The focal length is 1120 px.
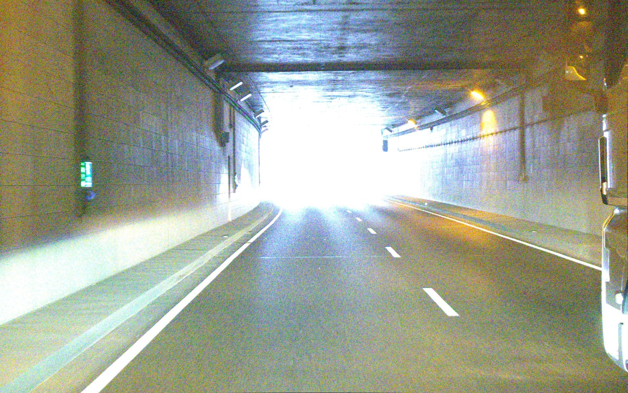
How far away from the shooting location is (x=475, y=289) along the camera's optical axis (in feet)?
50.0

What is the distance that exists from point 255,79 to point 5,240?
2580 centimetres

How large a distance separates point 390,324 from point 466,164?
37.0 metres

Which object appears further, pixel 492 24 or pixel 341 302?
pixel 492 24

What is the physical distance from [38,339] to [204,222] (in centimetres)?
1657

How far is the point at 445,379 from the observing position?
8557 mm

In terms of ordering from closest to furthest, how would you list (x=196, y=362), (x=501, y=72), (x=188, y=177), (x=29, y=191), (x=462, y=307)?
(x=196, y=362)
(x=29, y=191)
(x=462, y=307)
(x=188, y=177)
(x=501, y=72)

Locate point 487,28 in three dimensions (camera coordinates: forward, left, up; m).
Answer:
(23.88, -3.74, 3.46)

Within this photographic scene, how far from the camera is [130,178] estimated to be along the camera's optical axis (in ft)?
54.0

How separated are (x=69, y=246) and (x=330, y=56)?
17.4 meters

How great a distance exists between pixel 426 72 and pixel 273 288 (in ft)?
59.5

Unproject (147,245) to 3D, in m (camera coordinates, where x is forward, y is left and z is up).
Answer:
(17.90, 2.62, -0.84)

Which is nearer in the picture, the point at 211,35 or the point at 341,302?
the point at 341,302

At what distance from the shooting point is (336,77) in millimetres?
35412

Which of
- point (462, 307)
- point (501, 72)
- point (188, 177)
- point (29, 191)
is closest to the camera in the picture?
point (29, 191)

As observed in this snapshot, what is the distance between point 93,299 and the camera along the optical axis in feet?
41.8

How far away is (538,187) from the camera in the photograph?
32.1 meters

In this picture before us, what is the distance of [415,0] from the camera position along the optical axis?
1994 centimetres

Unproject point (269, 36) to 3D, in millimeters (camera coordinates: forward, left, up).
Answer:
(24868, 934, 3435)

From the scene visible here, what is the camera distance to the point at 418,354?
9.76 meters

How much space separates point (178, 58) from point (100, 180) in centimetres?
817

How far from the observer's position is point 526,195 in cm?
3395

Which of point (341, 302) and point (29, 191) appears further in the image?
point (341, 302)
